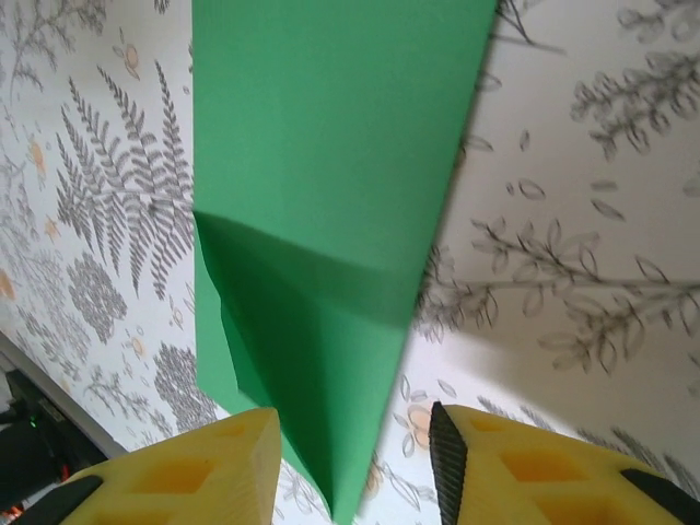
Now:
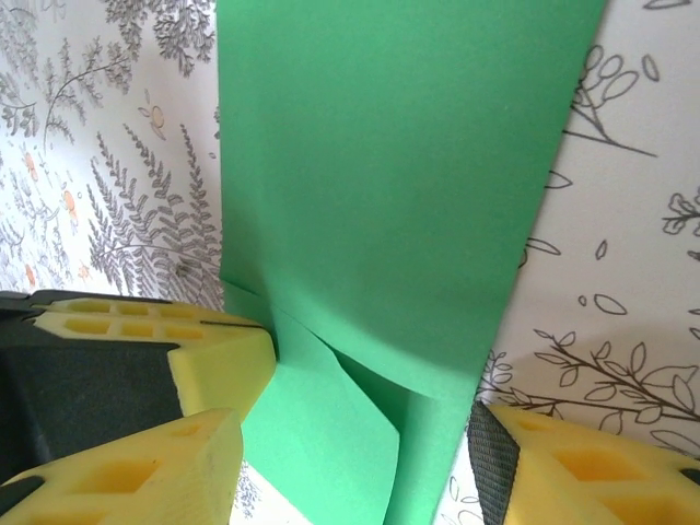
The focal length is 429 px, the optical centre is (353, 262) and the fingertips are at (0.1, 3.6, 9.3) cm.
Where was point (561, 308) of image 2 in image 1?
[492, 198]
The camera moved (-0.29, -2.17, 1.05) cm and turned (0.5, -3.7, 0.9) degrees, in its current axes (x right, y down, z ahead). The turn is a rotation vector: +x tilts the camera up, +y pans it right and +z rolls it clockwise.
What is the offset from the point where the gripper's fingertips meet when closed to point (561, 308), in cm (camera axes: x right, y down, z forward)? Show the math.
Match in image 1: (492, 198)
Lens distortion: small
Without the rotation = (492, 198) rotated by (-0.5, 3.7, -0.9) degrees = (522, 198)
Shift in y = 198 - 308 = -110 px
Pixels from centre = 198 - 262 = -64 px
Depth = (focal length * move down - pixels from centre * move ahead) / shift = (429 * (-2.17) - (-64) * 1.05) / (-110) = (-930.93 - (-67.2)) / (-110) = -863.73 / (-110) = 7.9 cm
Right of the camera = (x - centre x) * depth / focal length = (561 - 353) * 7.9 / 429 = 3.8 cm
Down from the camera = (y - centre y) * depth / focal length = (308 - 262) * 7.9 / 429 = 0.8 cm
Offset = (right, down, depth) - fingertips = (3.8, 0.8, 7.9) - (0.1, 3.6, 9.3) = (3.7, -2.8, -1.4) cm
Is that point where the fingertips would close? no
